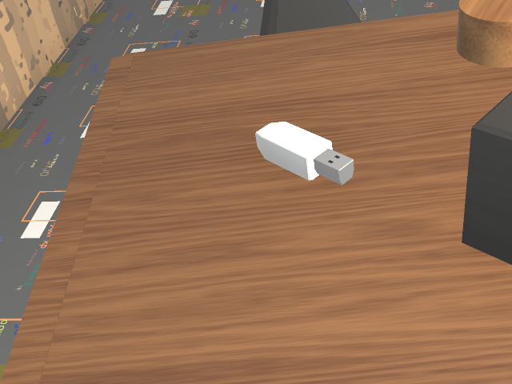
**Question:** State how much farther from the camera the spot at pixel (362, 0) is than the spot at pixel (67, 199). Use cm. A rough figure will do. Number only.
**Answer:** 77

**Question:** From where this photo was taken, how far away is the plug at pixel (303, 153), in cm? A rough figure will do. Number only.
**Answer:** 23

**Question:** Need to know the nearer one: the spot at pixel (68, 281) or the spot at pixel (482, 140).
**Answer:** spot at pixel (482, 140)

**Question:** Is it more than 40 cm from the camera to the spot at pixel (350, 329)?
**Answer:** No.

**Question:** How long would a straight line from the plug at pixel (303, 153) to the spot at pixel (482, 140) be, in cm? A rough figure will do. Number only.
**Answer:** 7

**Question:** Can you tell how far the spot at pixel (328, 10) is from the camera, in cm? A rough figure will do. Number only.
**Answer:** 70

